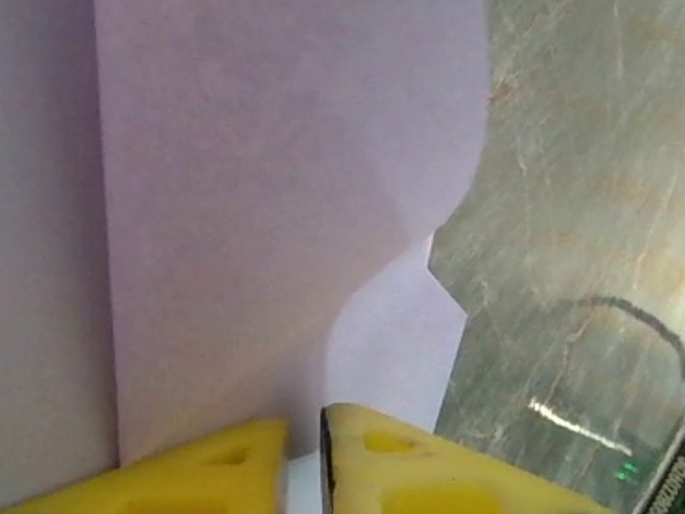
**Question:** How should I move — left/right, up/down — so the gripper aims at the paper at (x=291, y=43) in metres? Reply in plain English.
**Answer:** Shift 0.001 meters to the left and 0.050 meters up.

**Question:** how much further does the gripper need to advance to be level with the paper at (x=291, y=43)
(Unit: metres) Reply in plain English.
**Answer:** The paper at (x=291, y=43): 0.010 meters.

